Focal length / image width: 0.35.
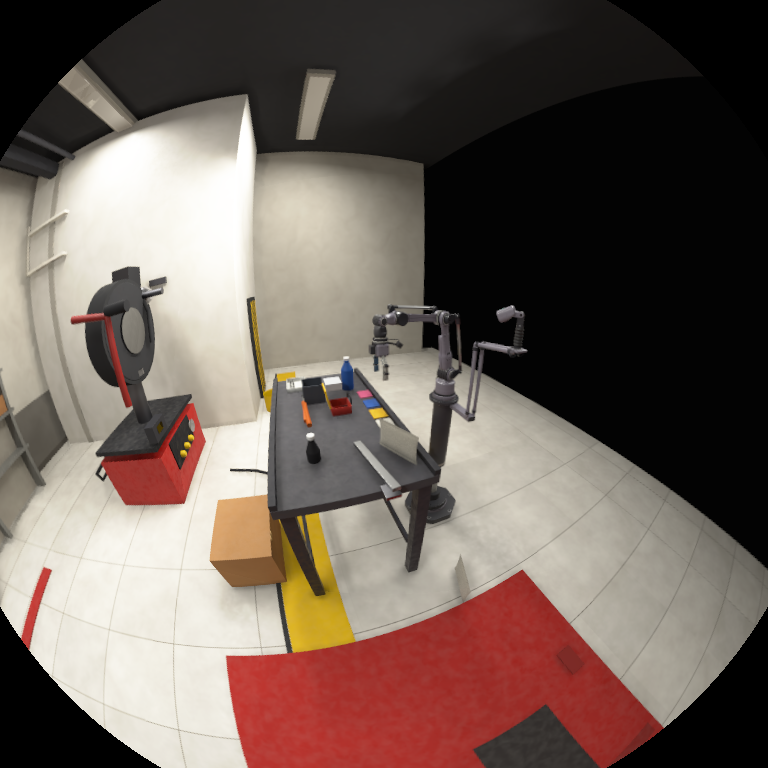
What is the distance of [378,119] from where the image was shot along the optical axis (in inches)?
98.94

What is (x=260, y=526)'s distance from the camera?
4.087 feet

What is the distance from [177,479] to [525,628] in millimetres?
2596

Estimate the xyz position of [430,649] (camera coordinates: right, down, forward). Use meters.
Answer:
(0.226, 1.293, 0.830)

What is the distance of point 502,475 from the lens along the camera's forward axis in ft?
6.832

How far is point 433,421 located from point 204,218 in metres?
2.881

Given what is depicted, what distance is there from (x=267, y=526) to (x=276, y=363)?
388.8cm

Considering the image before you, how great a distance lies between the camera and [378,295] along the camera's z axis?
16.099ft

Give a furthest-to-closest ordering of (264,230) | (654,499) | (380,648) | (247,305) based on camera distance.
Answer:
(264,230)
(247,305)
(654,499)
(380,648)

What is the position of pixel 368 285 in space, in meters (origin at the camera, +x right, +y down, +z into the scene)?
(-0.290, -1.842, 4.770)

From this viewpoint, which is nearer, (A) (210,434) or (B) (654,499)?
(B) (654,499)

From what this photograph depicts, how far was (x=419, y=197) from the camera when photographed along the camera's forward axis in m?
4.390

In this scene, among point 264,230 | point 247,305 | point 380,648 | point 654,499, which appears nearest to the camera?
point 380,648

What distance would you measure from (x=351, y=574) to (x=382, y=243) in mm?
4971

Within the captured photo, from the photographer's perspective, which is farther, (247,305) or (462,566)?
(247,305)

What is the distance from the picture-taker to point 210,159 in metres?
1.663

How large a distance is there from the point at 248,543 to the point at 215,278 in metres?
2.439

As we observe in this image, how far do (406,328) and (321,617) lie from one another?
5.012 m

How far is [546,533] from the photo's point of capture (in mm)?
1446

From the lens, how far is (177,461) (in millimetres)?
1684

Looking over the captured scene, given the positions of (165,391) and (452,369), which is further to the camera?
(165,391)

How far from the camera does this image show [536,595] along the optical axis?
101.7 cm

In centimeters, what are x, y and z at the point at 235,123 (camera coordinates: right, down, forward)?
(-159.8, -280.4, 156.0)
